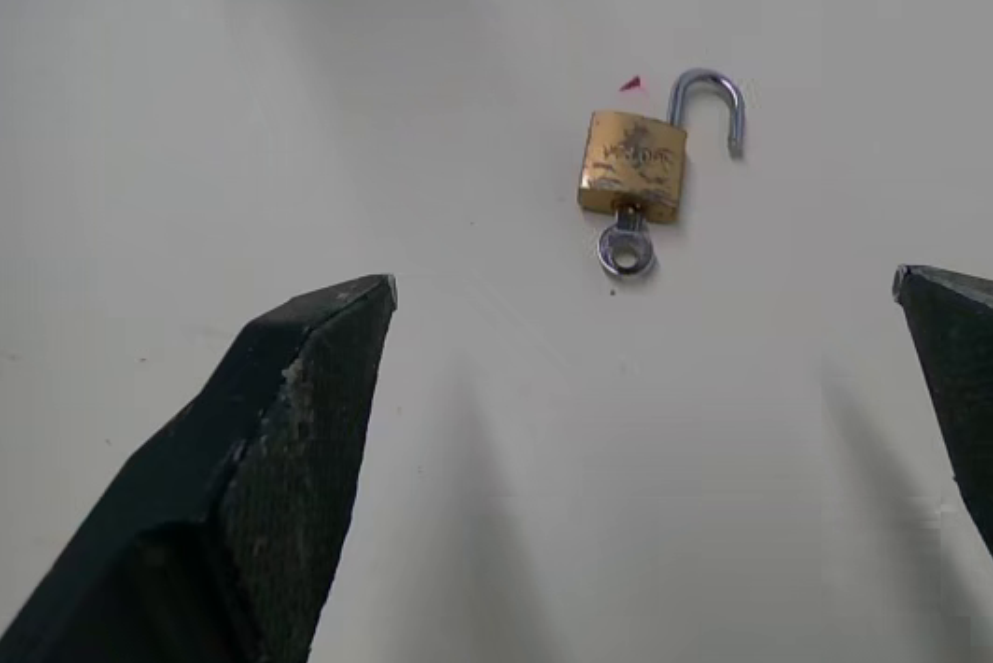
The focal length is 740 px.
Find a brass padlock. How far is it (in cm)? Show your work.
Location: (633, 161)
Edges: (593, 114), (683, 187)
Apparent size = sqrt((683 - 593)**2 + (187 - 114)**2) = 116 px
Actual size ~ 2.8 cm
Depth = focal length * actual size / apparent size = 740 * 2.8 / 116 = 17.9 cm
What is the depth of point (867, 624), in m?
0.12
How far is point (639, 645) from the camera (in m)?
0.13
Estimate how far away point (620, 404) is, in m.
0.15
